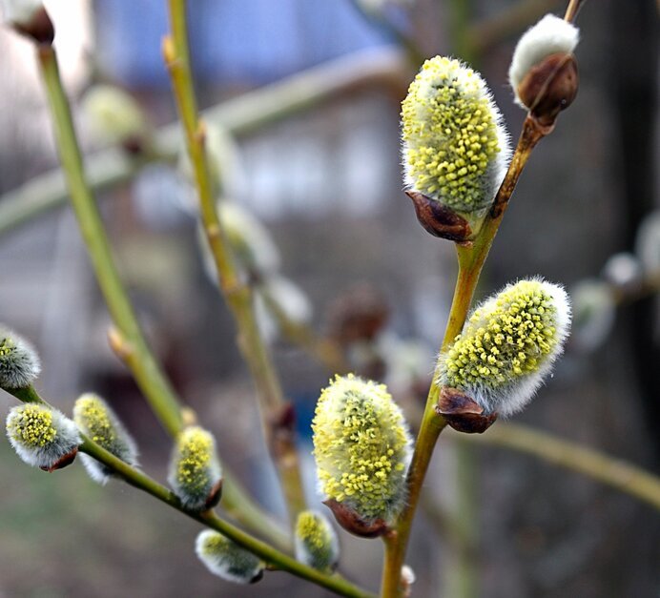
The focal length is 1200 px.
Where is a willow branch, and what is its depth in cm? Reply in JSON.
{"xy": [117, 295], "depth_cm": 23.6}
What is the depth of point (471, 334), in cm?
15.2
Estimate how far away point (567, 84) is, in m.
0.144
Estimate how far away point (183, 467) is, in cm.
16.5
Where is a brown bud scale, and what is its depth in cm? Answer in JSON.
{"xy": [549, 87], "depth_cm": 14.4}
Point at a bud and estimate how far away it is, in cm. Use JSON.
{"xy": [451, 146], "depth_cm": 14.8}
